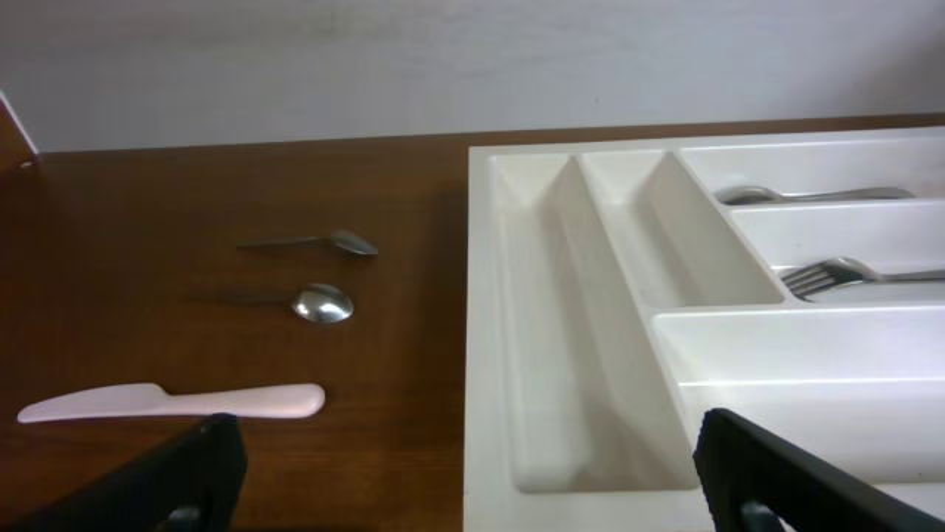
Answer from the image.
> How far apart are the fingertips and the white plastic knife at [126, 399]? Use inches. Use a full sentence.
The separation between the fingertips and the white plastic knife at [126, 399] measures 11.0 in.
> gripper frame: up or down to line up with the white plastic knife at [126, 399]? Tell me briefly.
It's down.
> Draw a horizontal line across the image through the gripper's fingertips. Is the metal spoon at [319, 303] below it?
No.
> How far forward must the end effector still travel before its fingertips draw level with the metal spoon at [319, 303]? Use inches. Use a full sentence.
Along the gripper's pointing direction, the metal spoon at [319, 303] lies ahead of the fingertips by 8.3 in.
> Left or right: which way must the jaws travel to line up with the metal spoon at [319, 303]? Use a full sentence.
In the photo, the metal spoon at [319, 303] is found to the left of the gripper.
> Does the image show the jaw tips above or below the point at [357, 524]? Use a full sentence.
In the image, the jaw tips are above the point at [357, 524].
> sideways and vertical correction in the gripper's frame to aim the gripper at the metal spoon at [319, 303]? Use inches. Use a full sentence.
The gripper should go 4.1 in to the left and 3.7 in down.
